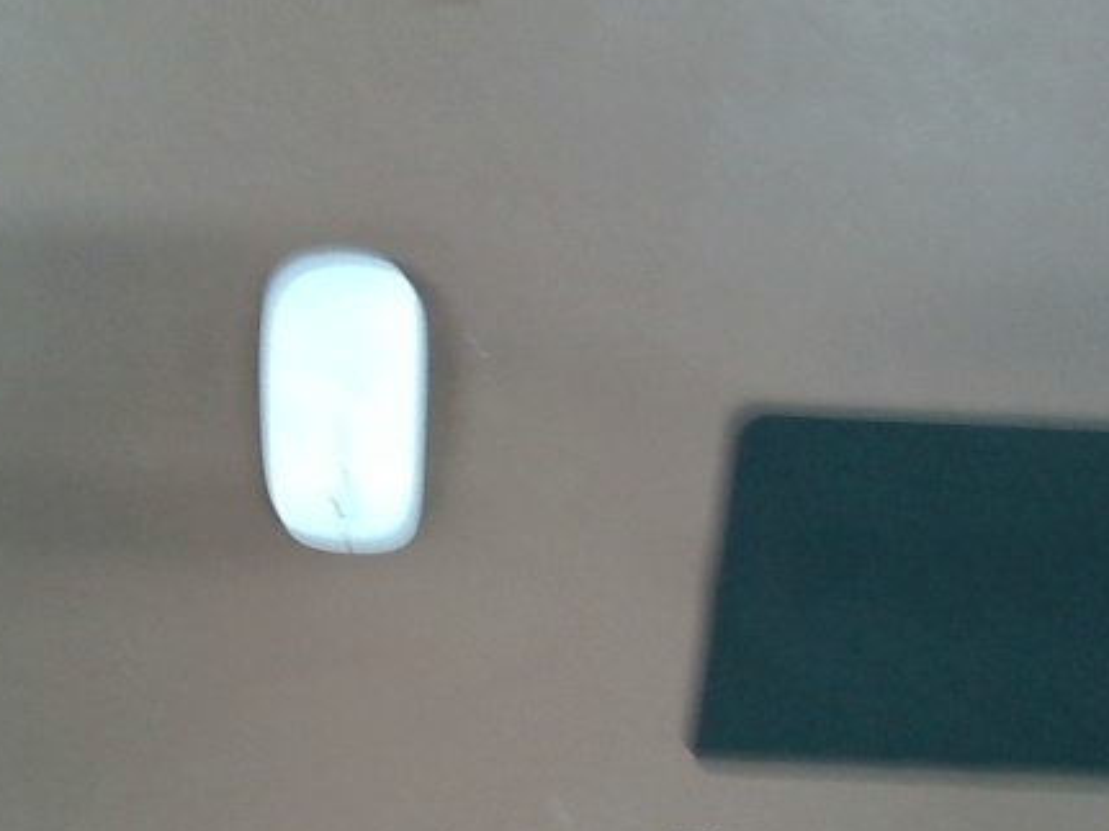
Question: How wide is the white mouse where the fingers would close on it?
Answer: Something like 63 mm.

Question: what length is the white mouse
Answer: I make the white mouse about 118 mm.

Question: Checking: how far is the white mouse from my camera right now?
Answer: It's roughly 369 mm from the lens.

